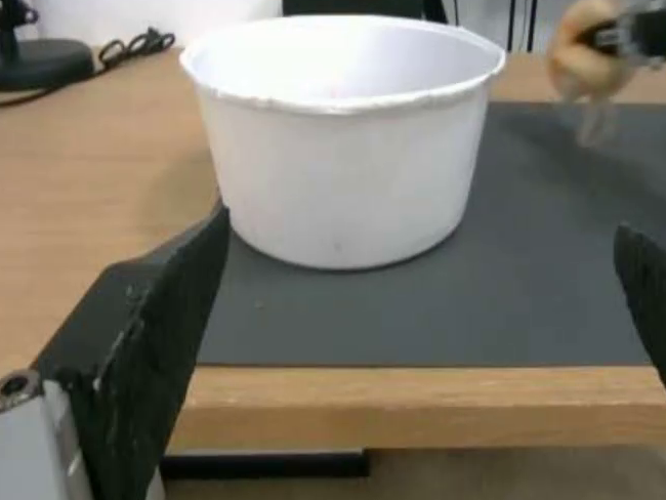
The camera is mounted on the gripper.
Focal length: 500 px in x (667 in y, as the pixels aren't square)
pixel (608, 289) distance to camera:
31 centimetres
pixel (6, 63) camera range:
68 centimetres
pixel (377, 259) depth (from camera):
34 centimetres
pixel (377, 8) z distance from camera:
70 centimetres
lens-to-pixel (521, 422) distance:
26 centimetres
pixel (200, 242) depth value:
12 centimetres
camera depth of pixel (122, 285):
10 centimetres
